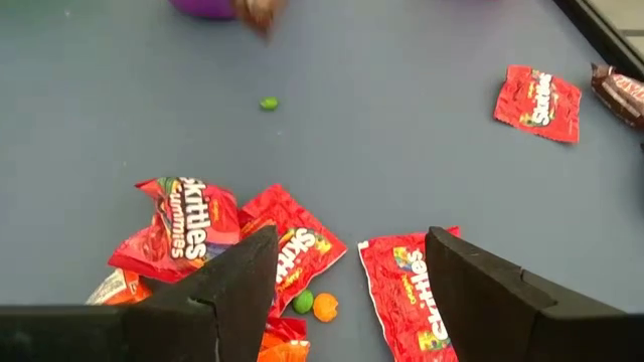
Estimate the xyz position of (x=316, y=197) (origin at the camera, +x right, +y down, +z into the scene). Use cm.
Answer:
(-0.6, 1.1, 24.6)

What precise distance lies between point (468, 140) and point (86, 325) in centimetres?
29.9

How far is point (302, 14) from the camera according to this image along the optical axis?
14.61 inches

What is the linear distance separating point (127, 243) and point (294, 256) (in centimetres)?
9.8

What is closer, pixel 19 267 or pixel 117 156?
pixel 19 267

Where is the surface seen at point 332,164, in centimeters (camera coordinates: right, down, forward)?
(0.7, -1.5, 26.3)

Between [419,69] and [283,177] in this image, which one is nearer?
[283,177]

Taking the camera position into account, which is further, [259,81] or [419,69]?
[419,69]

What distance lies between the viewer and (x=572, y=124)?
0.296 meters

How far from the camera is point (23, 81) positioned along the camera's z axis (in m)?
0.291

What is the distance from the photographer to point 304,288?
0.672ft

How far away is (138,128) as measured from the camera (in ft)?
0.889

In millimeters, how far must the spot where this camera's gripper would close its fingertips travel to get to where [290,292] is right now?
109

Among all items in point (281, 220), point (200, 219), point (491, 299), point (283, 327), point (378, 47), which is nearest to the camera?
point (491, 299)

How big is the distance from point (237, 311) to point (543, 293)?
0.062 m

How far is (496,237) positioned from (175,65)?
32.0 cm

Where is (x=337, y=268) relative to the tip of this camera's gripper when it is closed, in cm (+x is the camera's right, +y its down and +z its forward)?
(-0.1, 3.9, 10.9)

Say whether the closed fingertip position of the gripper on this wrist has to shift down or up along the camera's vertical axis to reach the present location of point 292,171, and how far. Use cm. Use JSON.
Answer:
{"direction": "up", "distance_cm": 2.7}

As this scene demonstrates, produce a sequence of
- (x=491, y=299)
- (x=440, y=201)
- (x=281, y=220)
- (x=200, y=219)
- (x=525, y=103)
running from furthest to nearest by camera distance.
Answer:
(x=525, y=103)
(x=440, y=201)
(x=281, y=220)
(x=200, y=219)
(x=491, y=299)

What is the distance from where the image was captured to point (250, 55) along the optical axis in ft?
1.076

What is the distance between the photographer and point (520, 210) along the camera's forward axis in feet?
0.824

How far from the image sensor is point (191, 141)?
0.267 metres

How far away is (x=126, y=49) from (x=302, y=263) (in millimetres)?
284

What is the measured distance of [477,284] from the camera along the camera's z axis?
0.076 meters

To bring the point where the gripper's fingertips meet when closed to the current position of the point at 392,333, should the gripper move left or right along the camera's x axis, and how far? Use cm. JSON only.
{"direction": "right", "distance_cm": 3.1}

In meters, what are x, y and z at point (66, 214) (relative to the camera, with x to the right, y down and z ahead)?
(-0.181, 0.022, 0.227)

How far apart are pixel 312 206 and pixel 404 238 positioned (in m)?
0.069
